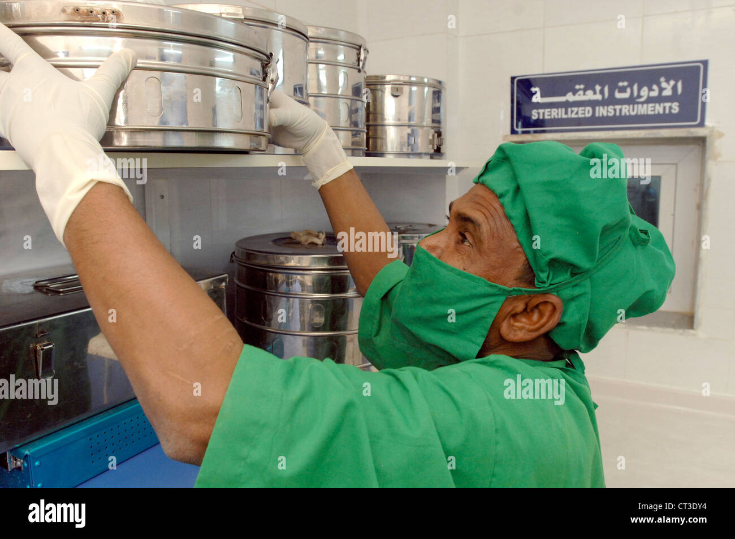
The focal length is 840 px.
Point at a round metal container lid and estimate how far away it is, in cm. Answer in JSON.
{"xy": [289, 251], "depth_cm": 142.9}
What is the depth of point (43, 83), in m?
0.89
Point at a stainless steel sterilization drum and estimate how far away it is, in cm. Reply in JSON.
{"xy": [296, 298], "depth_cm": 141.9}
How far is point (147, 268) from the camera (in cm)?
83.5
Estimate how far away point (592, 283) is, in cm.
100.6
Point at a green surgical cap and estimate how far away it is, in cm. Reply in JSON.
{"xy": [581, 235], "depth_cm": 96.8}
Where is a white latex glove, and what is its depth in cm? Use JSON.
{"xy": [307, 138], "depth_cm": 128.4}
